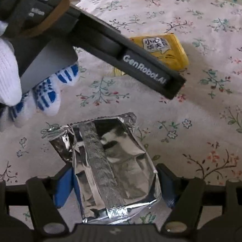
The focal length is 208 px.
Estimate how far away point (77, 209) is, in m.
0.161
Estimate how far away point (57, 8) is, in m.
0.096
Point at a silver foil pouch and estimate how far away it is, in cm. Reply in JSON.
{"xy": [109, 171], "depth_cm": 12.0}
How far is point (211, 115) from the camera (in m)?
0.186
